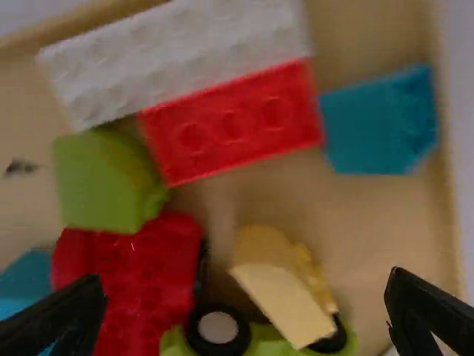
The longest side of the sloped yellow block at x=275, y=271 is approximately 5.9 cm.
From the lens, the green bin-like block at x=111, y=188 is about 10.4 cm away.
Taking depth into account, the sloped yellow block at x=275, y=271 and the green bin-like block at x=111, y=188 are 6.9 cm apart.
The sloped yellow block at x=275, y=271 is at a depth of 11.3 cm.
